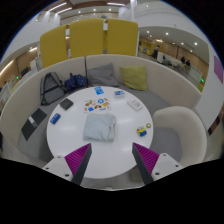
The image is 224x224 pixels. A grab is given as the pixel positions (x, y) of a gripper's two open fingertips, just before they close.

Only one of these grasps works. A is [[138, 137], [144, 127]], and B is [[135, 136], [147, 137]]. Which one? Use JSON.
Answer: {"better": "A", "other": "slips"}

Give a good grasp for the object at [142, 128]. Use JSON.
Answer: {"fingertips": [[135, 128], [147, 135]]}

